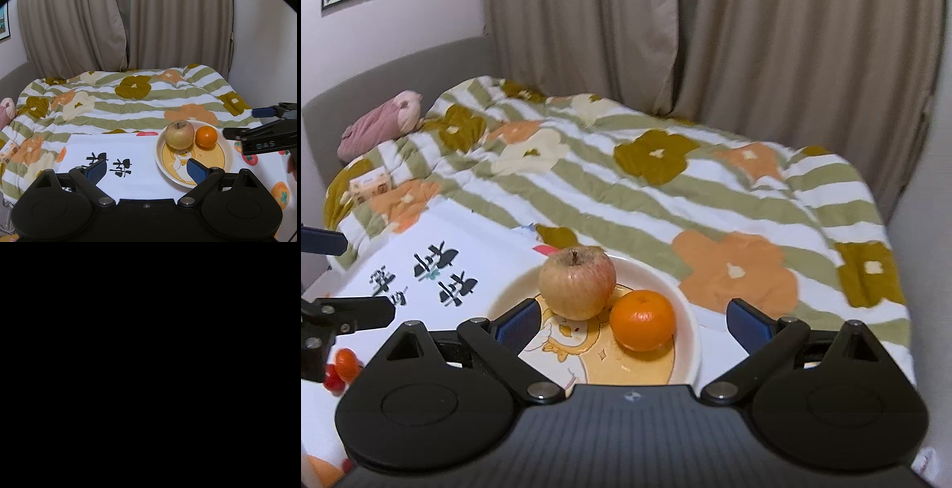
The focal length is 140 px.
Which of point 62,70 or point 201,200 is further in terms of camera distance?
point 62,70

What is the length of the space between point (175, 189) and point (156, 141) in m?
0.121

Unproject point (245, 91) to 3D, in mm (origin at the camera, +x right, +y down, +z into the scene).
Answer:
(884, -332, 974)

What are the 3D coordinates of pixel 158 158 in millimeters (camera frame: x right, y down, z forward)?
(25, 64, 291)

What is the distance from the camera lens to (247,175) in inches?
2.98

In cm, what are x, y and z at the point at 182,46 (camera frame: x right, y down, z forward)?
(33.1, -77.4, 110.1)

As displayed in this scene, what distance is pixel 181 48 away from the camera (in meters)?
1.118

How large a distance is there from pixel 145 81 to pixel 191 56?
64.0cm

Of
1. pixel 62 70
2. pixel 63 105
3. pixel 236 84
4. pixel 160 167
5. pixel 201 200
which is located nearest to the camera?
pixel 201 200

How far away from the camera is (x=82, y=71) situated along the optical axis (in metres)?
1.213

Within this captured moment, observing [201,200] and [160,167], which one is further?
[160,167]

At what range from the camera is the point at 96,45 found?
1.016 metres

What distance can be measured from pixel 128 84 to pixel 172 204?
0.968 meters

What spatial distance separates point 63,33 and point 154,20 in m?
0.856

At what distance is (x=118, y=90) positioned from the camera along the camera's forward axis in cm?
91.7

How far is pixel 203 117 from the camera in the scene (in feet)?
2.255

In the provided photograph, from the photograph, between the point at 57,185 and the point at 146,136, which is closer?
the point at 57,185

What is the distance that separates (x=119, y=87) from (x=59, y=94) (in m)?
0.548

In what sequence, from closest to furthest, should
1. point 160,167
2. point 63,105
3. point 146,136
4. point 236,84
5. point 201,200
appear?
point 201,200 < point 160,167 < point 146,136 < point 63,105 < point 236,84

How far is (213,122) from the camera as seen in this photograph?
2.156 feet

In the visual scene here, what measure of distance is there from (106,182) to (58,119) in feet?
2.288

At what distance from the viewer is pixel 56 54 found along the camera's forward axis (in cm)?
105.0

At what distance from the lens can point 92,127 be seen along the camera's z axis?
27.90 inches
